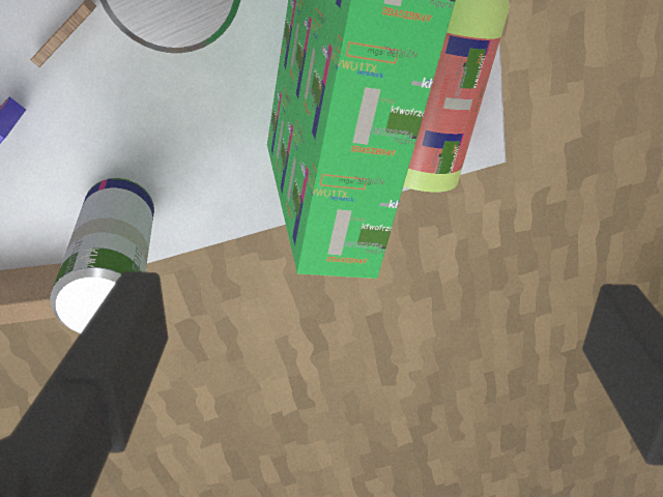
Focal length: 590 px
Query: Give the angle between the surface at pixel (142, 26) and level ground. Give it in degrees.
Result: 0 degrees
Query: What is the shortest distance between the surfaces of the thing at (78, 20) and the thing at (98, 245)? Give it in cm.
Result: 9.4cm
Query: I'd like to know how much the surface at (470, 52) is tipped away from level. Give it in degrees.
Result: 4 degrees
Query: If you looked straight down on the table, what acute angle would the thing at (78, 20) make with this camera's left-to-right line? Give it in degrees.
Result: 40 degrees
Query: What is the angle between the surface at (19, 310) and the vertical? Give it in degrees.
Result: 90 degrees
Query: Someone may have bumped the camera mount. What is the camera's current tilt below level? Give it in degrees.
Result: 56 degrees
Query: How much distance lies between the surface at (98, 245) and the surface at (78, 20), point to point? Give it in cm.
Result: 14.6cm
